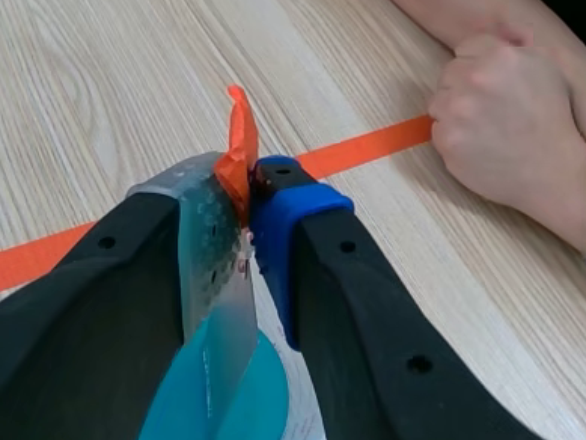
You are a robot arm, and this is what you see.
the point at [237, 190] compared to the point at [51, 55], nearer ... The point at [237, 190]
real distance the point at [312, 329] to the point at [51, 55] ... 32.1 cm
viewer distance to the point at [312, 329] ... 9.7 cm
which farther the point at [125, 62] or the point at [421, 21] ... The point at [421, 21]
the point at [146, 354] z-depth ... 9.7 cm
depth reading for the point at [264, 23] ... 41.7 cm
